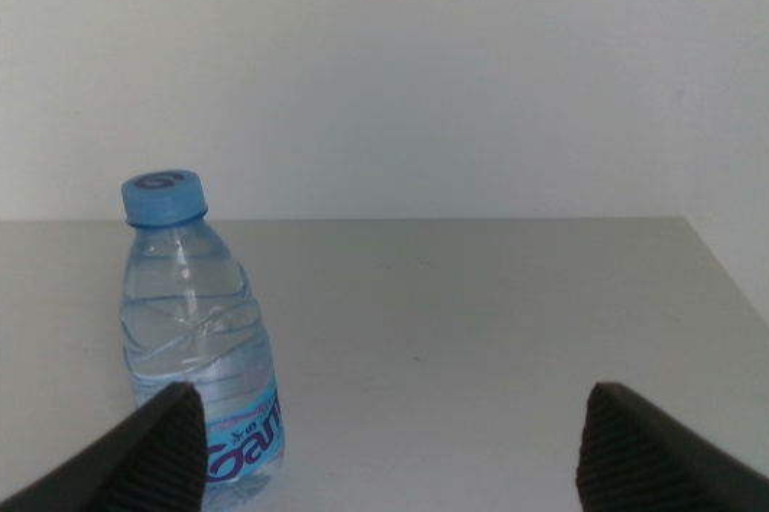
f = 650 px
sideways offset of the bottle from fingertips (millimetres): left by 76
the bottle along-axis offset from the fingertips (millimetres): 144
